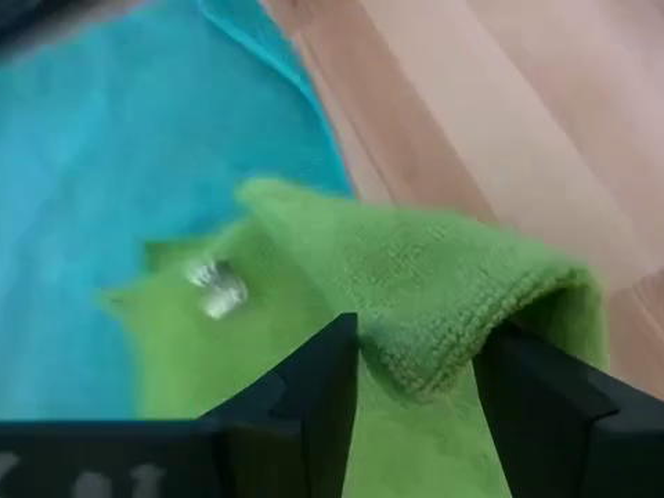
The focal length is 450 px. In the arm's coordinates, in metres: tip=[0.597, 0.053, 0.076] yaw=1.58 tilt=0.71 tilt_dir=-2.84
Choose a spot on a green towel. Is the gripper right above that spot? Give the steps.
Green towel: at (429, 347)
Where the gripper would land: (412, 332)
Offset right in the image ≈ 0.006 m
Offset up in the image ≈ -0.005 m
Image right, in the arm's axes = (cos(yaw), sin(yaw)) = (cos(1.58), sin(1.58)) = (-0.009, 1.000)
Image up, in the arm's axes = (-sin(yaw), cos(yaw)) = (-1.000, -0.009)
Move = offset right × image right + offset up × image up = 0.006 × (-0.009, 1.000) + (-0.005) × (-1.000, -0.009) = (0.005, 0.006) m
Target = tip + move = (0.597, 0.053) + (0.005, 0.006) = (0.602, 0.059) m
Length of the move = √(0.005² + 0.006²) = 0.008 m
Lined up (within 0.02 m)? 0.008 < 0.02, so yes
